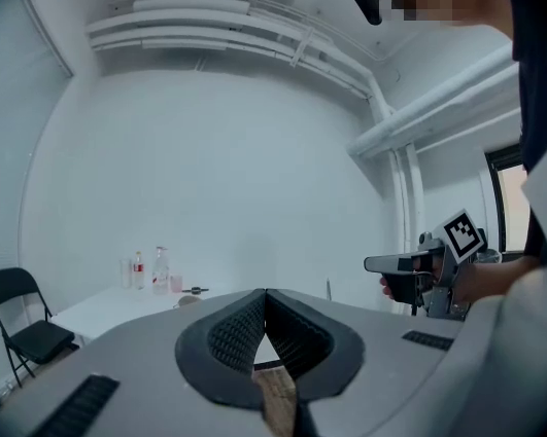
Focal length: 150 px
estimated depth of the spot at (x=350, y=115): 1.692 m
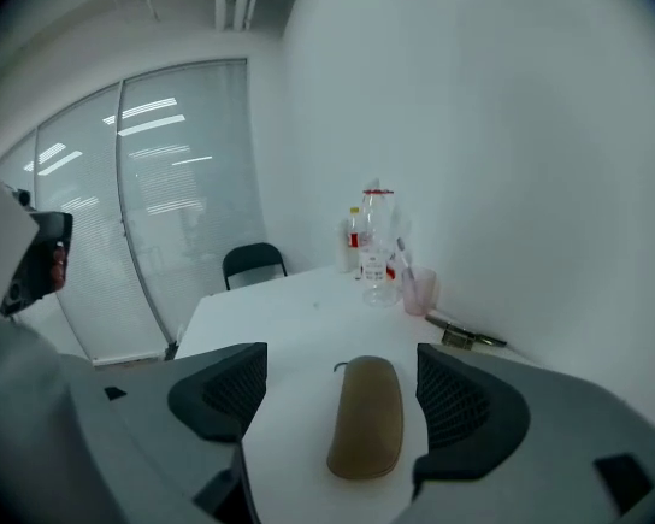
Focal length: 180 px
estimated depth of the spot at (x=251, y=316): 0.490 m
